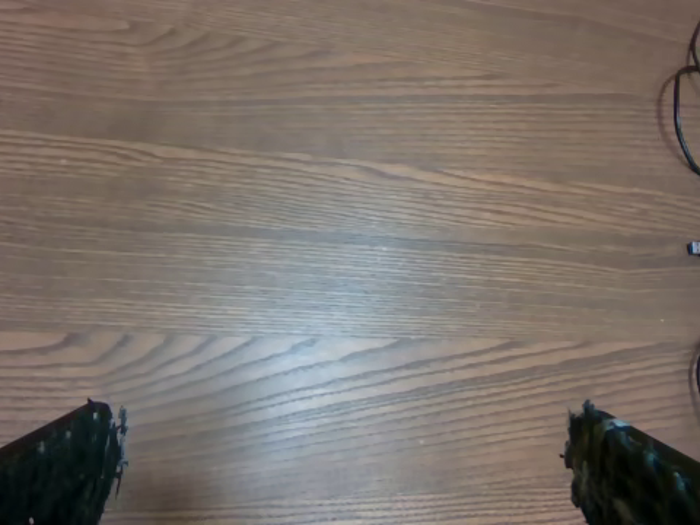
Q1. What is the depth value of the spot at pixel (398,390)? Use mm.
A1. It's about 385 mm away.

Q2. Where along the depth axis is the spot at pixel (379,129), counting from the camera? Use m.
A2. About 0.452 m.

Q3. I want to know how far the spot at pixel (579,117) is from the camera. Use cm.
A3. Close to 51.0 cm.

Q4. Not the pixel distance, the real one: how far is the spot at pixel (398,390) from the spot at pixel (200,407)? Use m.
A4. Estimated: 0.154 m.

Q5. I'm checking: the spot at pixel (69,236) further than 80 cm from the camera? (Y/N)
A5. N

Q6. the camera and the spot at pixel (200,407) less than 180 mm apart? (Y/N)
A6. N

